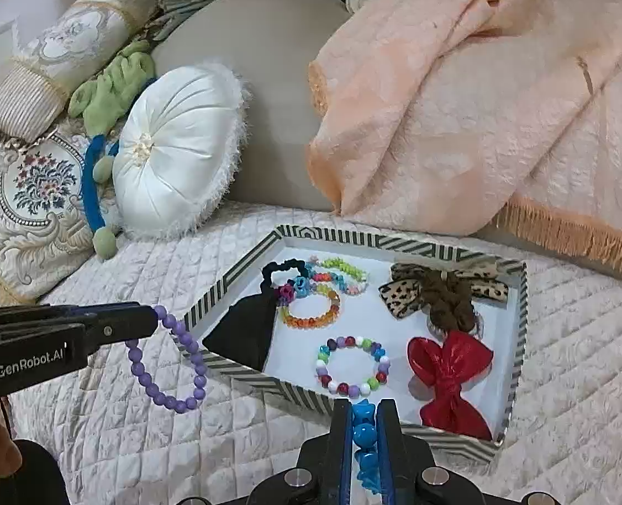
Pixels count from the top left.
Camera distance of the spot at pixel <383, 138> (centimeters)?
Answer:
46.6 centimetres
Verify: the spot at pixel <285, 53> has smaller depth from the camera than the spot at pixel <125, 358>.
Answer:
no
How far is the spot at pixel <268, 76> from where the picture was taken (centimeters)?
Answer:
60.5 centimetres
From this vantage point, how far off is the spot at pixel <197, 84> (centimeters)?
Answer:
59.6 centimetres
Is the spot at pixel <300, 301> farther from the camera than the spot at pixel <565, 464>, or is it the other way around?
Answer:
the spot at pixel <300, 301>
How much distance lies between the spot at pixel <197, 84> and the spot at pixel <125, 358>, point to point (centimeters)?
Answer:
51.3 centimetres
